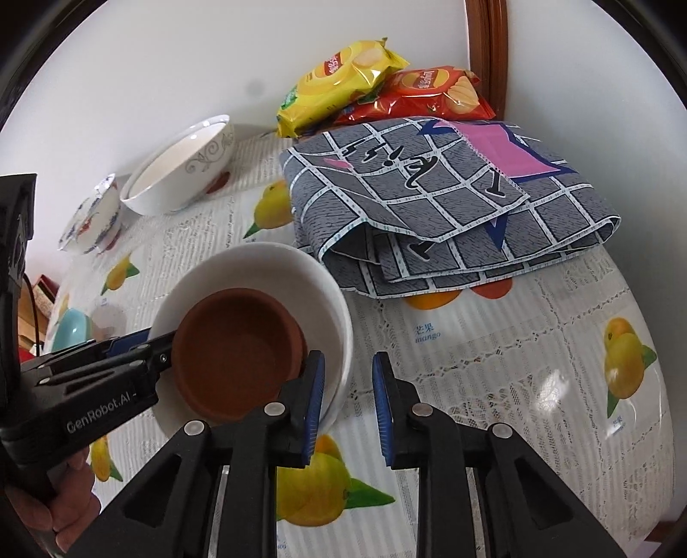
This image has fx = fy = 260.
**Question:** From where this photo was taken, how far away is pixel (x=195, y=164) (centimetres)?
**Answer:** About 24.0 centimetres from the camera.

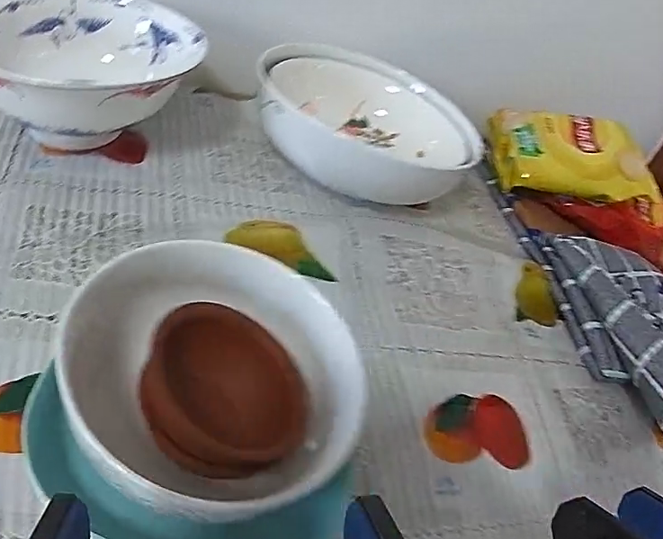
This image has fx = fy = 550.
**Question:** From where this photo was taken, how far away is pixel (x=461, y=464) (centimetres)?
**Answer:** About 30.8 centimetres from the camera.

